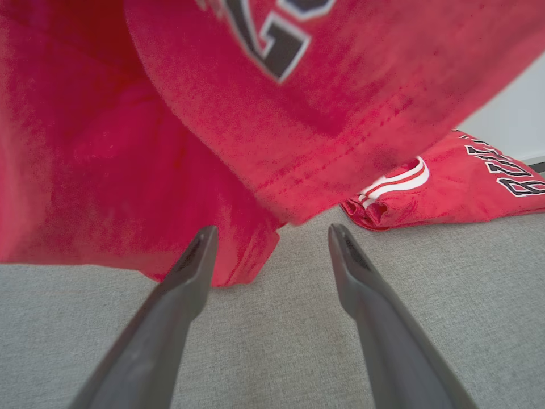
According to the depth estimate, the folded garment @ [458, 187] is 23.7 cm from the camera.
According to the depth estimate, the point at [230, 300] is 20.7 cm from the camera.
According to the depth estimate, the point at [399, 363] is 5.7 cm from the camera.
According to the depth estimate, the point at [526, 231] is 22.1 cm from the camera.
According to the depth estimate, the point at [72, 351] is 19.1 cm from the camera.
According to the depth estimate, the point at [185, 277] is 8.2 cm from the camera.
